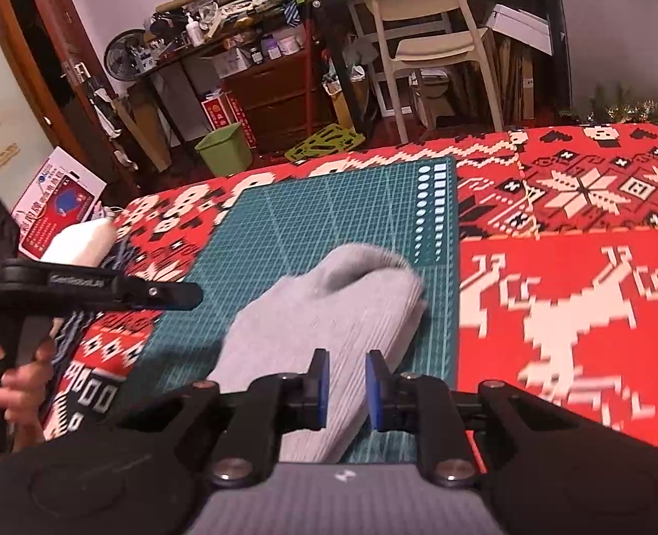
Operator: Which is further off, point (213,276) or point (417,75)?
Robot: point (417,75)
Operator: Work out whether point (182,75) or point (122,362) is the more distant one.
Robot: point (182,75)
Operator: Range to point (580,252)? Give it in mm. Leave out the unit.
Robot: 259
Operator: Which one is farther, camera-wise: point (75,18) or point (62,419)?
Robot: point (75,18)
Operator: Roughly how far is point (580,252) from point (75,18) in the actual scene? Give it in mm. Leave out the unit.
Robot: 3126
